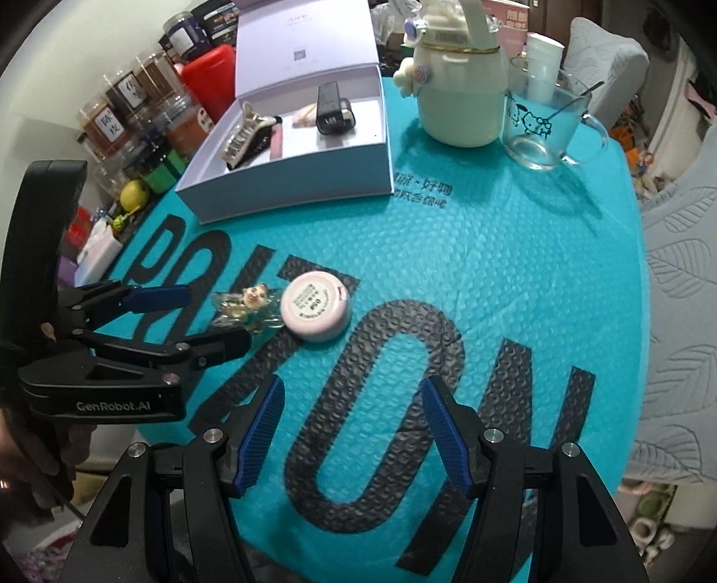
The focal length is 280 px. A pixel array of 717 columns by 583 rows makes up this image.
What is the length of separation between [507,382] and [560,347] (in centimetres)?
5.1

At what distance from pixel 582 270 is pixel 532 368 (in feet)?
0.339

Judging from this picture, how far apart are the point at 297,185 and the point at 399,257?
0.381ft

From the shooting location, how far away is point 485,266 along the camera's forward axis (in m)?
0.200

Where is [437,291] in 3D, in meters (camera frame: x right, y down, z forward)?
(0.058, 0.000, 0.199)

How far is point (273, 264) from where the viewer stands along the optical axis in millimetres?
236

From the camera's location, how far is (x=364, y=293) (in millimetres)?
208

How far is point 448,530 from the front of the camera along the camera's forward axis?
122mm

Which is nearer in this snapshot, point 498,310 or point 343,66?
point 498,310

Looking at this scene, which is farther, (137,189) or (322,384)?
(137,189)

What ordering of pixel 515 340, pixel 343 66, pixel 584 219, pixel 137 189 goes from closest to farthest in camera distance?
1. pixel 515 340
2. pixel 584 219
3. pixel 343 66
4. pixel 137 189

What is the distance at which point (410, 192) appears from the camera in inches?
9.63

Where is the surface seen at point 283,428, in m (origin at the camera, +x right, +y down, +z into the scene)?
(-0.052, 0.095, 0.173)

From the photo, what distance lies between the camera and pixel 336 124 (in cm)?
24.4

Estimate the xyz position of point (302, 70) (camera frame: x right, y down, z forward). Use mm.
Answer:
(-79, -320, 306)

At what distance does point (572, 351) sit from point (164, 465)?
0.783 feet

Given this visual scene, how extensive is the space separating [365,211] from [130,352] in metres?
0.210

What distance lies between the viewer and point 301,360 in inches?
7.62

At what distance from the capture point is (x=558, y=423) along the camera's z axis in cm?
13.9

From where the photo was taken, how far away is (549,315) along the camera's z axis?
0.570 feet

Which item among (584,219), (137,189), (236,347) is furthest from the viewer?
(137,189)

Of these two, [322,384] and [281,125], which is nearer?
[322,384]

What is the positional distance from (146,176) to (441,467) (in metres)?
0.514
